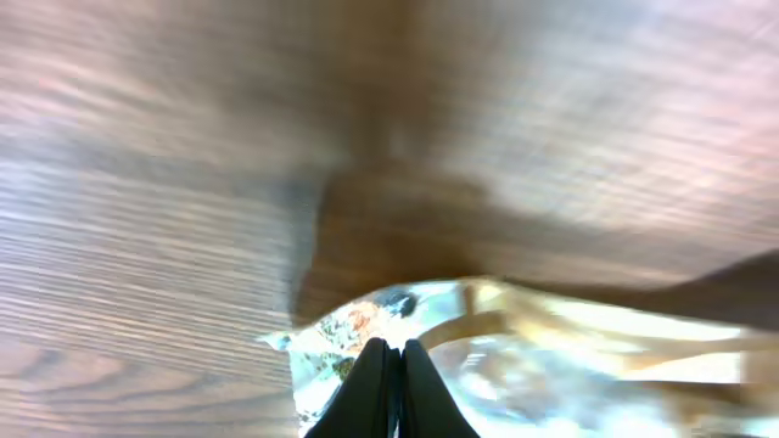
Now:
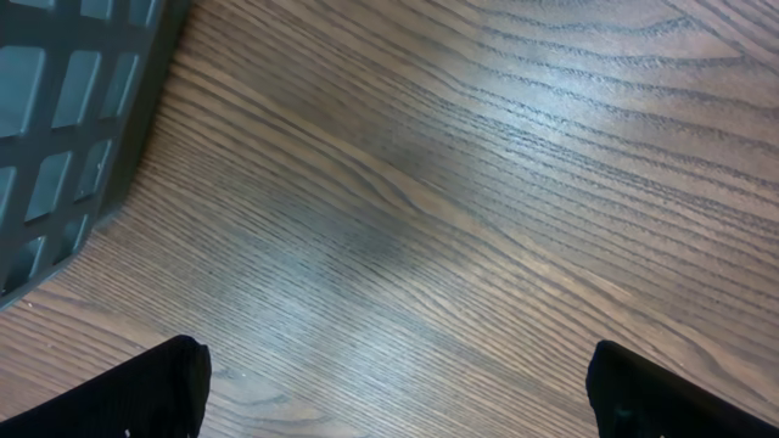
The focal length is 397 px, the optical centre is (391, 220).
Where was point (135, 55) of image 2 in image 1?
out of view
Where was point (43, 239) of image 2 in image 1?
out of view
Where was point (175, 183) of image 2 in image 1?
out of view
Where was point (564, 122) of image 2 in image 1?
out of view
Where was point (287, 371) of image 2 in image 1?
[25, 314]
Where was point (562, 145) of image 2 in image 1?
out of view
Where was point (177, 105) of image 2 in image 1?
out of view
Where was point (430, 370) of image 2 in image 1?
[212, 244]
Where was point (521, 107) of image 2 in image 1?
out of view
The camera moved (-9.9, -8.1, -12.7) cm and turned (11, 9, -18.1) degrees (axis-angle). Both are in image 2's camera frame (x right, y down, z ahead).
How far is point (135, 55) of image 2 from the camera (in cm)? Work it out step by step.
Match in image 1: out of view, so can't triangulate
Depth by eye ≈ 14.5 cm
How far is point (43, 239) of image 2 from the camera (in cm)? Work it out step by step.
Match in image 1: out of view, so can't triangulate
Depth by eye ≈ 14.7 cm
